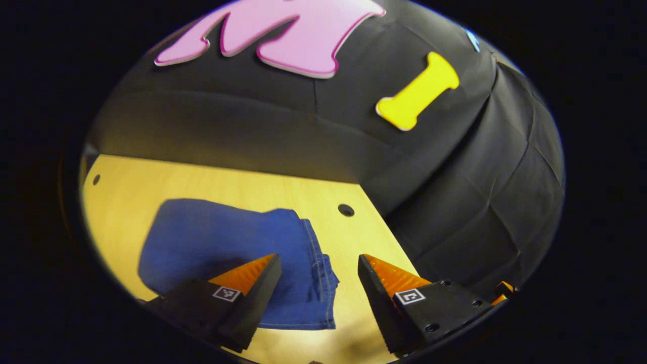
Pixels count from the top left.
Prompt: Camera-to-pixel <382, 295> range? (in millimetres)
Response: Looks like 73 mm.

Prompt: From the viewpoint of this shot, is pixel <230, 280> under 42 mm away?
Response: No.

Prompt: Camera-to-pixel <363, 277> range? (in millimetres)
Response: That's 115 mm.

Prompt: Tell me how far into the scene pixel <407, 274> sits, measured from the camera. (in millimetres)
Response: Maybe 91 mm.

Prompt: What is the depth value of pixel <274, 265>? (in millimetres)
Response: That's 118 mm.

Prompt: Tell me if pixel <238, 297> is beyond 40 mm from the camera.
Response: Yes.

